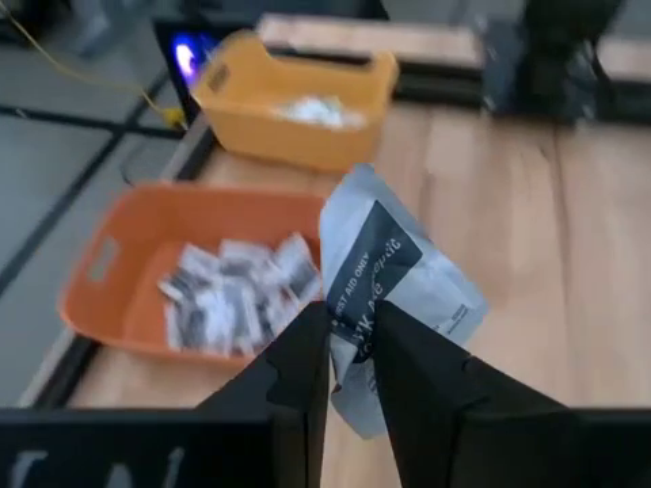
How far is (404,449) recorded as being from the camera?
81mm

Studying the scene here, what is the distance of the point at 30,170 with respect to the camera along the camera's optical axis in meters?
1.82

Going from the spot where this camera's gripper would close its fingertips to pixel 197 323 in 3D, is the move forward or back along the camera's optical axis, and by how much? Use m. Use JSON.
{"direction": "forward", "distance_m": 0.258}

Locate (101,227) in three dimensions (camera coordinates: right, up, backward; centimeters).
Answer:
(-18.9, 1.4, -36.3)

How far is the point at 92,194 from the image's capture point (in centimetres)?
170.8

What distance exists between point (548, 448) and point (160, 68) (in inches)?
99.39

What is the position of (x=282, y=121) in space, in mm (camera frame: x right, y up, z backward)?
(-43, 123, -439)

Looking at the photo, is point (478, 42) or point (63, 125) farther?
point (63, 125)

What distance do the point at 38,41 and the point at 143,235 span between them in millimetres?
2772

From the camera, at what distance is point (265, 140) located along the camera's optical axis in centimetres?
47.4

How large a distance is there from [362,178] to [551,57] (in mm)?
478

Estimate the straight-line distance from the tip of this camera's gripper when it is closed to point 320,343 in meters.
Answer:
0.03

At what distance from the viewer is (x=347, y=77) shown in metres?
0.52

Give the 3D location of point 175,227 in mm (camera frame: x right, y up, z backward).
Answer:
(-145, 16, -419)

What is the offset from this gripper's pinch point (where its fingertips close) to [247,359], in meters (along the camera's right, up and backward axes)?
(-0.064, -0.064, -0.206)

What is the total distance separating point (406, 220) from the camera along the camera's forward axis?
0.345 feet

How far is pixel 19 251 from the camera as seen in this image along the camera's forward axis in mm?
1553

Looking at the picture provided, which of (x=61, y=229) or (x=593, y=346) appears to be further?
(x=61, y=229)

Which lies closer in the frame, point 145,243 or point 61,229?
point 145,243

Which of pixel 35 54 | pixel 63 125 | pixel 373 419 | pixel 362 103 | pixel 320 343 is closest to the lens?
pixel 320 343

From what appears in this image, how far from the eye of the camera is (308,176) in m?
0.49

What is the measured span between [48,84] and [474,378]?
106.49 inches

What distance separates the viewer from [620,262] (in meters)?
0.41

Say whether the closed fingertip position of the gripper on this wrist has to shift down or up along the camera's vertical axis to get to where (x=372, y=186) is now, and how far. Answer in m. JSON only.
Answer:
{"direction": "up", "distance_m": 0.034}

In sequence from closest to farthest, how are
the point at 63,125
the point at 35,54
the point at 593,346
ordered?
the point at 593,346 < the point at 63,125 < the point at 35,54

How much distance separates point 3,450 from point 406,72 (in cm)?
61.2

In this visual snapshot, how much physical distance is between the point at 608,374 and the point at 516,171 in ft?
0.75
